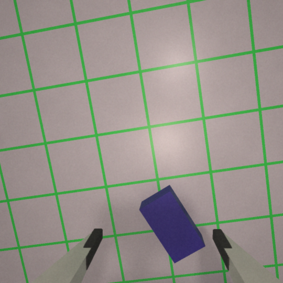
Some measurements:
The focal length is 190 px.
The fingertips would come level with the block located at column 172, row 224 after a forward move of 3.6 cm.
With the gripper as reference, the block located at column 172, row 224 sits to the right.
